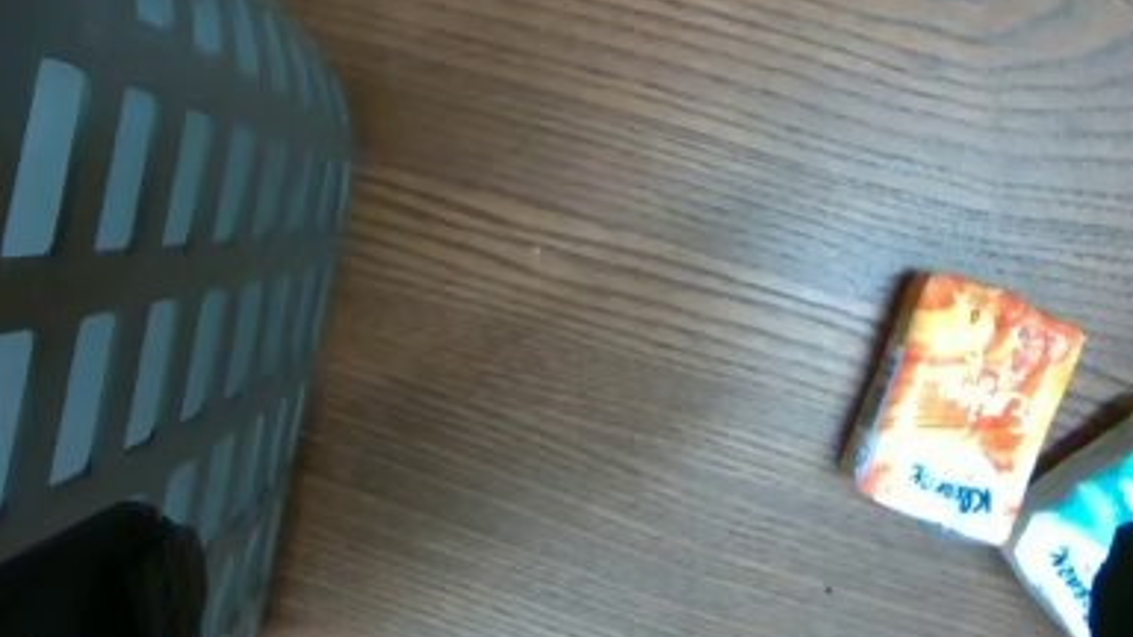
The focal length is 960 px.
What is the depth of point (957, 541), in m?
0.331
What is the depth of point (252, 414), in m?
0.255
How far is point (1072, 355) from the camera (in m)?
0.304
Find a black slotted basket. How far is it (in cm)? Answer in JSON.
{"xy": [28, 163], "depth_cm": 11.8}
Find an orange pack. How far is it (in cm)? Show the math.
Pixel: (978, 355)
Edge pixels: (917, 518), (1005, 293)
Size in pixels = sqrt((1005 - 917)**2 + (518 - 293)**2) = 242 px
Physical size ~ 7.7 cm
Depth = focal length * physical size / size in pixels = 960 * 7.7 / 242 = 30.5 cm
